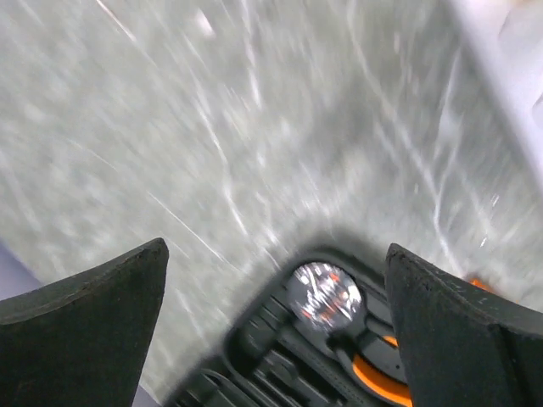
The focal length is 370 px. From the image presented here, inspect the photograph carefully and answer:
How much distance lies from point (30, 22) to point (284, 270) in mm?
299

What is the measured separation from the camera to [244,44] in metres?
0.261

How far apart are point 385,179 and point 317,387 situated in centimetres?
17.4

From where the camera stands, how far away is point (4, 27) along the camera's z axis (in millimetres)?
329

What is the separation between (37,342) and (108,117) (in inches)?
10.95

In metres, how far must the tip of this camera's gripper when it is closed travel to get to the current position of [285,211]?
0.136

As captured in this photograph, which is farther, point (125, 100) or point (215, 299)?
point (215, 299)

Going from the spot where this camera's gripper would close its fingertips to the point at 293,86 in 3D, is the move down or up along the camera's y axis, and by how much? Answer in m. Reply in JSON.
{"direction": "up", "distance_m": 0.101}

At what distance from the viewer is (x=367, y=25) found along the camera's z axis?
0.230 m

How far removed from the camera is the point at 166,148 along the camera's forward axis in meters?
0.306

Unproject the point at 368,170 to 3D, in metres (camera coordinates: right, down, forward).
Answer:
(0.068, -0.023, 0.254)

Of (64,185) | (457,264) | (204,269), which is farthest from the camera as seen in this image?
(64,185)

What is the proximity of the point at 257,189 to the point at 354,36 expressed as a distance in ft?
0.419

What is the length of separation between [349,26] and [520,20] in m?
0.099

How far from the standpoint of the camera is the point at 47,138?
0.346 metres

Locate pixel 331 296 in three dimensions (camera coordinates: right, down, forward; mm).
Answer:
(43, 66, 258)

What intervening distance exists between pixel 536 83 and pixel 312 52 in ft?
0.440

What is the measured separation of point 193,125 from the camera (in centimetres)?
29.1

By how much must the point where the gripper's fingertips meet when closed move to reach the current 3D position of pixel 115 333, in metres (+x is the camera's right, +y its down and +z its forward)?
(-0.047, 0.019, -0.043)

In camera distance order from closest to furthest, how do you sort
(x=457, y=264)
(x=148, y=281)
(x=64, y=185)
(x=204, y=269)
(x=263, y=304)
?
1. (x=148, y=281)
2. (x=457, y=264)
3. (x=263, y=304)
4. (x=204, y=269)
5. (x=64, y=185)

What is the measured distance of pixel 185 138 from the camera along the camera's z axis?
29.7cm

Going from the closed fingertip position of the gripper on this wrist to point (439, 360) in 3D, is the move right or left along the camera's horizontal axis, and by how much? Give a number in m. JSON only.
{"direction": "right", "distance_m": 0.042}

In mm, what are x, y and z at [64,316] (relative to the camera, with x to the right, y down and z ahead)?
(-46, 25, 83)

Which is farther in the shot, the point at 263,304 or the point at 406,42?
the point at 263,304

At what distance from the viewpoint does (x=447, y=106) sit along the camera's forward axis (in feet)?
0.743

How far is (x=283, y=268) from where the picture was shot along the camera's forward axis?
26.7 centimetres

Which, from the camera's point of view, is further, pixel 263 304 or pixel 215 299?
pixel 215 299
